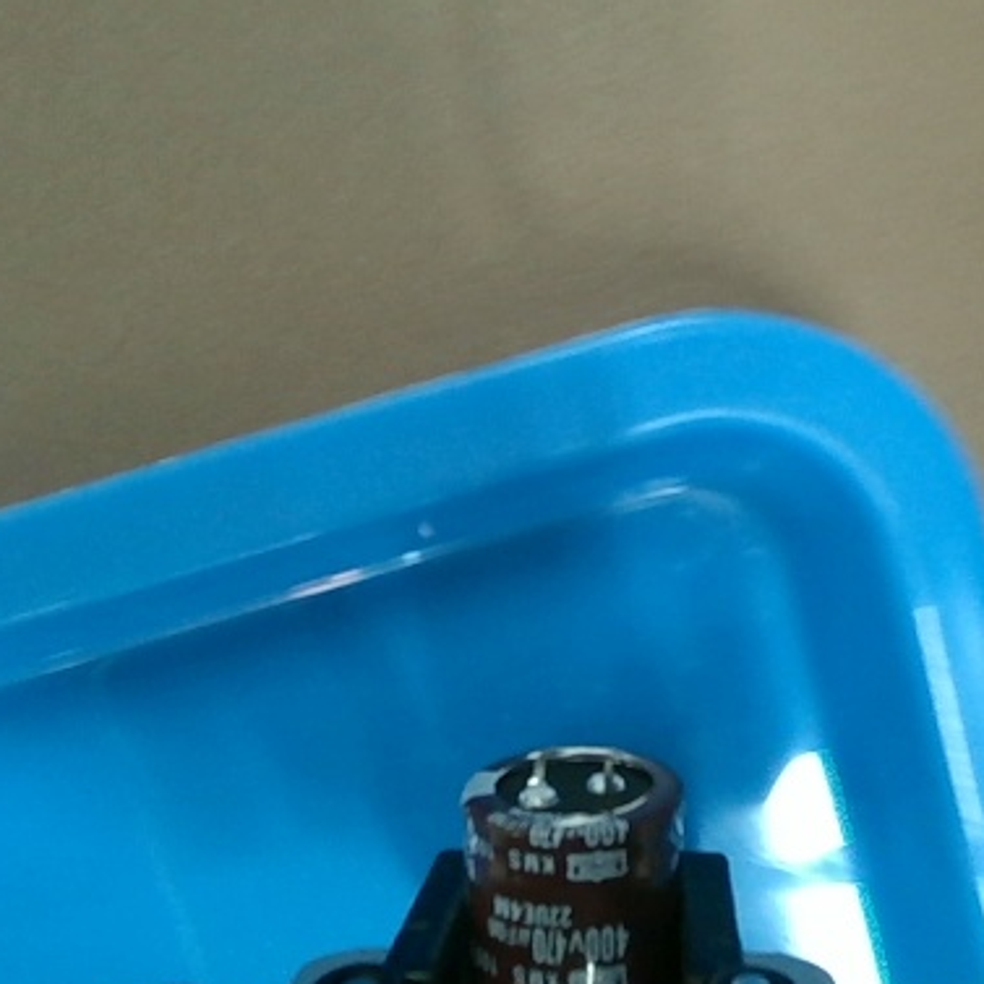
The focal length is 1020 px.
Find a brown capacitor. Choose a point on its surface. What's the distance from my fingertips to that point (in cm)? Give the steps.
Where the fingertips would meet: pixel (579, 946), depth ≈ 16.4 cm
Brown capacitor: pixel (570, 930), depth ≈ 12.8 cm
Ahead = object depth - fingertip depth = 12.8 - 16.4 = -3.6 cm
Right of the fingertips ≈ 0.1 cm
Down from the fingertips ≈ -1.6 cm
Total distance = √(ahead² + right² + down²) = √((-3.6)² + 0.1² + (-1.6)²) = 3.9 cm
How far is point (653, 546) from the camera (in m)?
0.157
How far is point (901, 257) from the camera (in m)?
0.156
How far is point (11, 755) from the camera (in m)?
0.158
